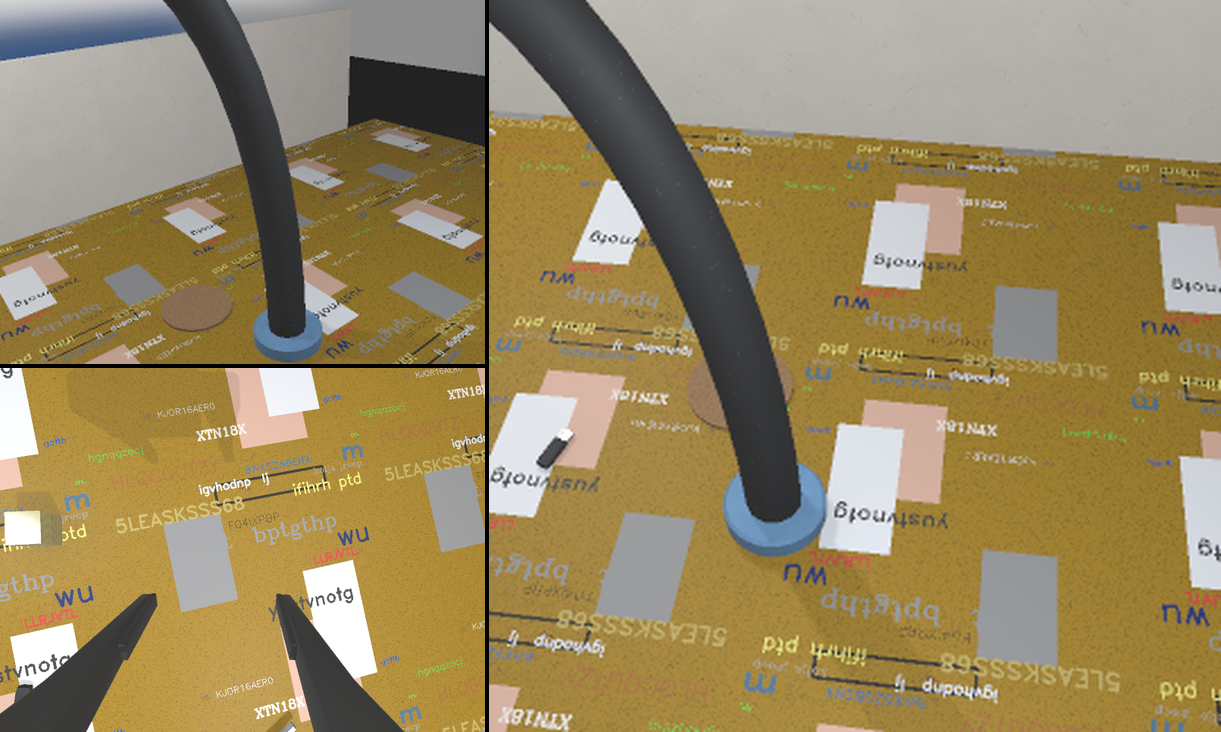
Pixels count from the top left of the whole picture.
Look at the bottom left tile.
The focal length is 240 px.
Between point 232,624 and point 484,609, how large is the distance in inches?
12.12

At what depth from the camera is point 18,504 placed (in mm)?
254

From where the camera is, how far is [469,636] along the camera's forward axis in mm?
293

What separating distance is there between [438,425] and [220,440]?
0.884ft

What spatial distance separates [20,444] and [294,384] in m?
0.31

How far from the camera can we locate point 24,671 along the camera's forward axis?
9.81 inches

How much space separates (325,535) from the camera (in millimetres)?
282

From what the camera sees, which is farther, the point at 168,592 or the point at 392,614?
the point at 392,614

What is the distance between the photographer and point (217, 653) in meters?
0.27

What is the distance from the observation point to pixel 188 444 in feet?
0.89

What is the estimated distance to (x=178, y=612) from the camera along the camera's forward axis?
0.27 metres

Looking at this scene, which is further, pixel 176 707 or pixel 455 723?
pixel 455 723

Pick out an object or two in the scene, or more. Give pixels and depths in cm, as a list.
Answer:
- block (33,529): 22.6 cm

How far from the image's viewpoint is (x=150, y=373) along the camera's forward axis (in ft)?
0.89

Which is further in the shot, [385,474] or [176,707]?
[385,474]

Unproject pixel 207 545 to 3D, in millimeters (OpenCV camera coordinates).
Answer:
(-39, -5, 270)

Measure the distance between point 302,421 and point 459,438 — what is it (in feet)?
0.66

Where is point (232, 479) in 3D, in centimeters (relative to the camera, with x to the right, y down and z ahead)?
(-1.2, -7.9, 27.5)
